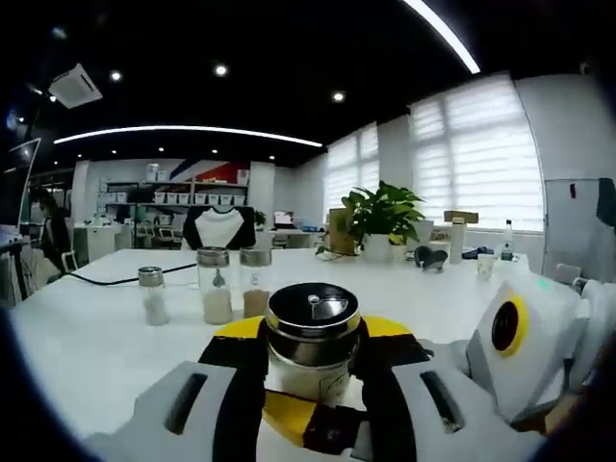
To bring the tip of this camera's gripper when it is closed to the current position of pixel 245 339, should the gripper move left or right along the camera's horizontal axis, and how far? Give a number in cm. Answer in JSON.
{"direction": "left", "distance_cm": 2.8}

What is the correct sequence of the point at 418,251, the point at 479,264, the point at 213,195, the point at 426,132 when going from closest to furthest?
1. the point at 479,264
2. the point at 418,251
3. the point at 426,132
4. the point at 213,195

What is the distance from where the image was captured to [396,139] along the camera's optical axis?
2.614 m

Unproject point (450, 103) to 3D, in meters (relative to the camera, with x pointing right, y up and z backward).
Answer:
(1.702, 1.567, -1.734)

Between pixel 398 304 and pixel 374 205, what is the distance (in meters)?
0.519

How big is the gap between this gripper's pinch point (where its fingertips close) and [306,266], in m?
0.656

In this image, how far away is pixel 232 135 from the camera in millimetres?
4103

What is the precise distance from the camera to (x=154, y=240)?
3.463m

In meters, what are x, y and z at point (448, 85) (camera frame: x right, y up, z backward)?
(1.727, 1.861, -1.686)

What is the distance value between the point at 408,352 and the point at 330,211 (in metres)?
1.116

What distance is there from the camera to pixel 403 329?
0.264ft

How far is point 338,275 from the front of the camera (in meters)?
0.641

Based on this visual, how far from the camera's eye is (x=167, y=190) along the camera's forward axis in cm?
401.1

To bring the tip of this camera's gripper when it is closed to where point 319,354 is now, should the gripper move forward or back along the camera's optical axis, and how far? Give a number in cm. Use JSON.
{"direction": "back", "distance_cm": 4.3}

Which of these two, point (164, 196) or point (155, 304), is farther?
point (164, 196)

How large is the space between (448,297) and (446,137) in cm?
236.2

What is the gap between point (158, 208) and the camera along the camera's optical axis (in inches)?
152.80

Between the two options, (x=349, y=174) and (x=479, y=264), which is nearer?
(x=479, y=264)

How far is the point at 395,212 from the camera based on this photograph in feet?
2.524

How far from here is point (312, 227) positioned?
366.2 cm

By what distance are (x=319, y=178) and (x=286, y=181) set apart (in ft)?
4.079

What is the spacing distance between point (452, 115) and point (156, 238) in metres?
5.691

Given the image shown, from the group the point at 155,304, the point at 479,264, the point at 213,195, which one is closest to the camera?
the point at 155,304

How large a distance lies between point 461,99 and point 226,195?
5.017m

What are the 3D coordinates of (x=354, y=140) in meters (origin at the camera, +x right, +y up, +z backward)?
(0.750, 1.662, -3.484)

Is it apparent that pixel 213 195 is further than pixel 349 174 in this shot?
Yes

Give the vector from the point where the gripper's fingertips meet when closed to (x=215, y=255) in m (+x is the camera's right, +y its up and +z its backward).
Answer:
(-0.146, 0.011, -0.151)
